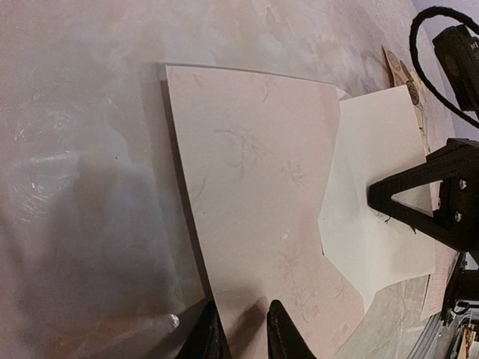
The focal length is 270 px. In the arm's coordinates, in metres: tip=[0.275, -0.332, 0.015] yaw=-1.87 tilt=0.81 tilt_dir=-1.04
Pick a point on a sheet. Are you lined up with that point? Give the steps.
Sheet: pixel (376, 252)
Where the gripper would land if lowered straight down: (232, 305)
Offset right in the picture: about 0.122 m
Offset up in the picture: about 0.004 m
Picture right, in the arm's axes = (cos(yaw), sin(yaw)) = (cos(-1.87), sin(-1.87)) = (-0.295, -0.956)
Picture up, in the arm's axes = (-sin(yaw), cos(yaw)) = (0.956, -0.295)
Move = offset right * picture right + offset up * picture up = 0.122 * (-0.295, -0.956) + 0.004 * (0.956, -0.295) = (-0.032, -0.118) m
Target = tip + move = (0.275, -0.332) + (-0.032, -0.118) = (0.243, -0.450) m
Distance to move = sqrt((-0.032)^2 + (-0.118)^2) = 0.122 m
Lined up (within 0.02 m)? 0.122 >= 0.02, so no
